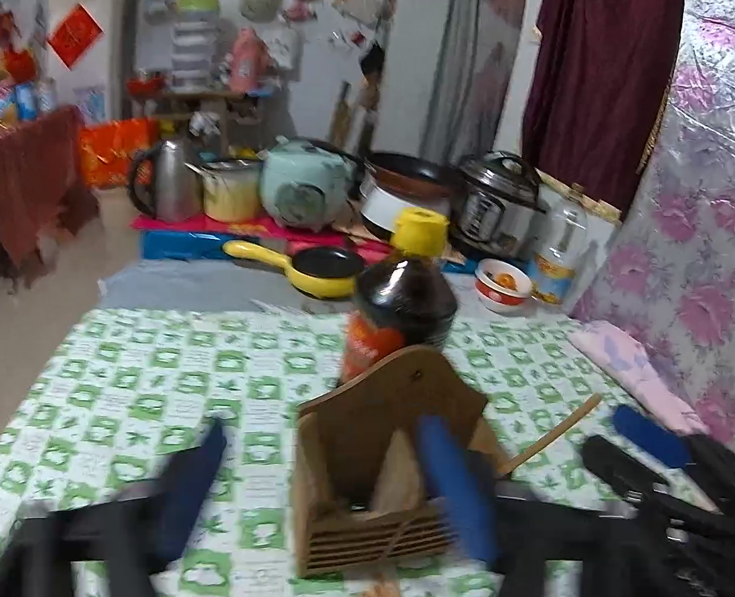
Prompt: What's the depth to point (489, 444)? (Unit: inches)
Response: 9.6 in.

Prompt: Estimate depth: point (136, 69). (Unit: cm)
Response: 165.3 cm.

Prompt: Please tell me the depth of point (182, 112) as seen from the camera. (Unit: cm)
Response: 166.0 cm.

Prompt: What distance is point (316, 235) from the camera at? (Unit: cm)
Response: 89.4 cm.

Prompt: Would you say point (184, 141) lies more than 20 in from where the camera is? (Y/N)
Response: Y.

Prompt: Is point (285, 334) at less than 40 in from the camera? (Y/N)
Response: Y.

